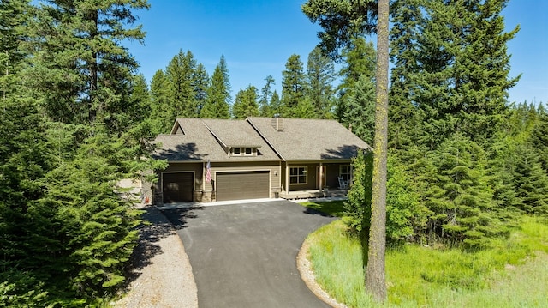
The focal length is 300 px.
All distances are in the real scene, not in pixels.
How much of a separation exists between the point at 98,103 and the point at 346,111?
105ft

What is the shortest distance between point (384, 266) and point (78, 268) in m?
8.09

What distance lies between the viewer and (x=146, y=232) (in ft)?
42.0

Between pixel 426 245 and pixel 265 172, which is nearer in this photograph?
pixel 426 245

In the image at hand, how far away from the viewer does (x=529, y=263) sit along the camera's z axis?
1113 centimetres

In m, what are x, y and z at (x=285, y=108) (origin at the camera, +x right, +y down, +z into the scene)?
(1.84, -7.21, 48.31)

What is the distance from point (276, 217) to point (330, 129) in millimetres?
14268

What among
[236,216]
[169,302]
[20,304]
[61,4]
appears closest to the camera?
[20,304]

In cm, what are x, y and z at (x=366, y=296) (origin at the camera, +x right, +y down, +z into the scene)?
(248, 383, 820)

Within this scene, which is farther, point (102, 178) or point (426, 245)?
point (426, 245)

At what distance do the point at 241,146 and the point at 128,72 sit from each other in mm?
11014

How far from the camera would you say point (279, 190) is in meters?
22.2

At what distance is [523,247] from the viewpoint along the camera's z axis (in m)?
12.8

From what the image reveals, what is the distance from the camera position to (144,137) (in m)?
11.1

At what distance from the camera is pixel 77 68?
32.5 ft

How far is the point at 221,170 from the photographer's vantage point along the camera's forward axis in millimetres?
20453

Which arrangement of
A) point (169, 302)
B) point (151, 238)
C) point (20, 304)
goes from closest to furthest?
point (20, 304) → point (169, 302) → point (151, 238)

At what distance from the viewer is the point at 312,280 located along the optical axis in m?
9.41

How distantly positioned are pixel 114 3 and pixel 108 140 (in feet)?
15.4

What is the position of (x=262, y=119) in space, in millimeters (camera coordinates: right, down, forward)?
(-1037, -3072, 27281)

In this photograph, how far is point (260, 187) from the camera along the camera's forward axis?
2177 cm

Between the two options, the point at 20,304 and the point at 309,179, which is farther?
the point at 309,179

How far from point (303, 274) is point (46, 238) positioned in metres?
7.04
